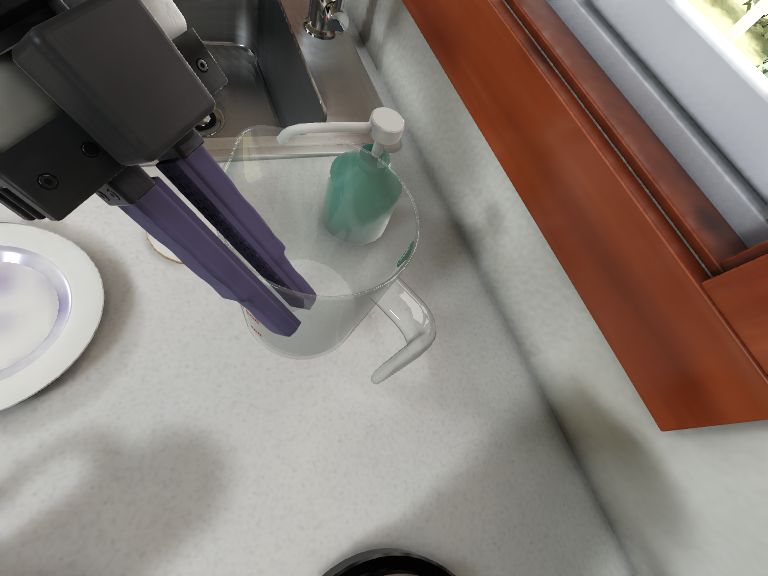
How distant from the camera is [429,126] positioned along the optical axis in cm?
50.5

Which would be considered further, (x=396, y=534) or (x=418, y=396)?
(x=418, y=396)

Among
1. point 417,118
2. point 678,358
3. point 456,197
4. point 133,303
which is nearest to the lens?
point 678,358

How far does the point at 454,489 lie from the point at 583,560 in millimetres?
143

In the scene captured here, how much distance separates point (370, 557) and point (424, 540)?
0.06 meters

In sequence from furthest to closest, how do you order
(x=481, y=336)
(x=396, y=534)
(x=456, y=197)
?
(x=456, y=197)
(x=481, y=336)
(x=396, y=534)

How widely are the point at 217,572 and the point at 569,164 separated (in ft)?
1.39

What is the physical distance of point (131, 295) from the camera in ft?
1.10

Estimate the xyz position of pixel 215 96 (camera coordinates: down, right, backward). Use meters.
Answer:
(-0.367, -0.323, -0.699)

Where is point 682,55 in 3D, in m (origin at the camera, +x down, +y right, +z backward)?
(-0.186, 0.239, -0.292)

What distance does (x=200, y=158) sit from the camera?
0.15m

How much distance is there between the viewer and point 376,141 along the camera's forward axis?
0.33m

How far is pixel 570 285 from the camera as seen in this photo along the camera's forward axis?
14.00 inches

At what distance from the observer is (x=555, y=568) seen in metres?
0.34

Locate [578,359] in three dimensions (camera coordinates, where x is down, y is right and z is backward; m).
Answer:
(0.071, 0.194, -0.365)

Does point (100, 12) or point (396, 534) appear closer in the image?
point (100, 12)

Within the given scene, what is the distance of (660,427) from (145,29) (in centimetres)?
38.3

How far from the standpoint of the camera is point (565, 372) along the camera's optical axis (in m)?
0.38

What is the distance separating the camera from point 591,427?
367 mm

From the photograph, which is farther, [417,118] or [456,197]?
[417,118]

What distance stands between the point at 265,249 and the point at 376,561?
25.8cm

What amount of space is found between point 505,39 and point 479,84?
4.7 cm

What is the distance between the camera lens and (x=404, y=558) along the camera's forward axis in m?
0.29
